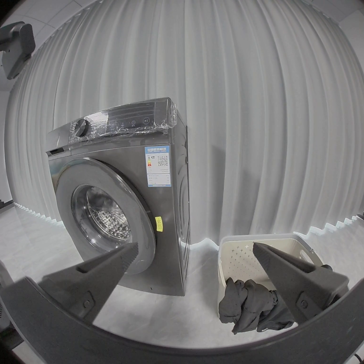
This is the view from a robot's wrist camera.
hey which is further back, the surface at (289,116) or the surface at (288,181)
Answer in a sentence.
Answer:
Measured from the camera, the farther of the surface at (289,116) and the surface at (288,181) is the surface at (288,181).
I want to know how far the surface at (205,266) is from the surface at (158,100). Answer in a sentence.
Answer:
The surface at (205,266) and the surface at (158,100) sit about 886 millimetres from each other.
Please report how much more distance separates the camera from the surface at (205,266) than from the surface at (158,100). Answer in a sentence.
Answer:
Along the depth axis, the surface at (205,266) lies beyond the surface at (158,100) by 407 millimetres.
